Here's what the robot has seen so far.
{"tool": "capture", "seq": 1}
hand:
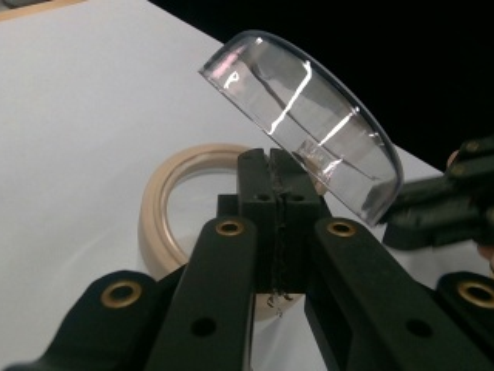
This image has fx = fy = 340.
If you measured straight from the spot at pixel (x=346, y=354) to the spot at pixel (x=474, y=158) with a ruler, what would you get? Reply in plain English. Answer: Straight-line distance, the spot at pixel (x=346, y=354) to the spot at pixel (x=474, y=158): 6.8 in.
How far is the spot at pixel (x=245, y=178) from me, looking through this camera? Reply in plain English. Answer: The depth at the spot at pixel (x=245, y=178) is 4.0 in.
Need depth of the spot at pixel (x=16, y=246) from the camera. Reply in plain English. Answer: From where the picture was taken, the spot at pixel (x=16, y=246) is about 7.6 in away.
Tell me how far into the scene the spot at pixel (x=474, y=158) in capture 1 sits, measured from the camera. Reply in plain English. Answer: The camera sees the spot at pixel (x=474, y=158) in capture 1 at a depth of 7.5 in.
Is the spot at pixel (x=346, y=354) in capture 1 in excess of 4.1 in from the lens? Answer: No.
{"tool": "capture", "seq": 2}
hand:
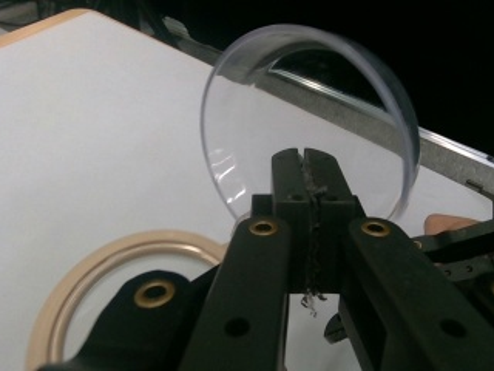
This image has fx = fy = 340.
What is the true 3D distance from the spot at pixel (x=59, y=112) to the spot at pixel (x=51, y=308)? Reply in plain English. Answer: The 3D distance between the spot at pixel (x=59, y=112) and the spot at pixel (x=51, y=308) comes to 9.3 in.
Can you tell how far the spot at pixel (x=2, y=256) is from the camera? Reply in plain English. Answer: The distance between the lens and the spot at pixel (x=2, y=256) is 8.8 in.
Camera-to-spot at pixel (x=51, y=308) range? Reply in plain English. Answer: Along the camera's viewing axis, the spot at pixel (x=51, y=308) is 4.8 in out.
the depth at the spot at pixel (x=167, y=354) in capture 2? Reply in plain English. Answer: The camera is separated from the spot at pixel (x=167, y=354) in capture 2 by 2.0 in.
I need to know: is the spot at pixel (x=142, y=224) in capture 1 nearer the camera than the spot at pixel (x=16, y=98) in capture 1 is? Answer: Yes.
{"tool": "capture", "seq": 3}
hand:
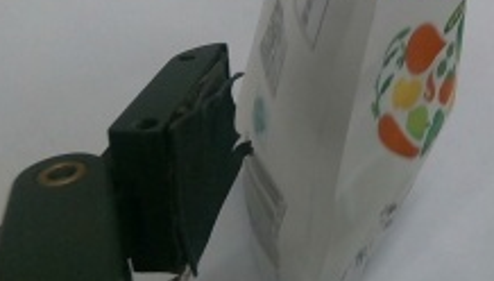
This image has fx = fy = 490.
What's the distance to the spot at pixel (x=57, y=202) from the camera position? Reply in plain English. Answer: The picture puts the spot at pixel (x=57, y=202) at a depth of 2.9 in.
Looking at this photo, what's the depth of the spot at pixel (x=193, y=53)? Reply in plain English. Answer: Along the camera's viewing axis, the spot at pixel (x=193, y=53) is 3.9 in out.
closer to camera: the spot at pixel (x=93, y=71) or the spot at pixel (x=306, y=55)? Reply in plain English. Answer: Of the spot at pixel (x=93, y=71) and the spot at pixel (x=306, y=55), the shallower in depth is the spot at pixel (x=306, y=55).
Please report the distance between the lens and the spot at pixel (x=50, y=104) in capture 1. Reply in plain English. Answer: The camera is separated from the spot at pixel (x=50, y=104) in capture 1 by 10.6 in.
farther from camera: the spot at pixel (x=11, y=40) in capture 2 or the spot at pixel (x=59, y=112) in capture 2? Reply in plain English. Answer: Comparing how far the spot at pixel (x=11, y=40) in capture 2 and the spot at pixel (x=59, y=112) in capture 2 are from the camera, the farther is the spot at pixel (x=11, y=40) in capture 2.
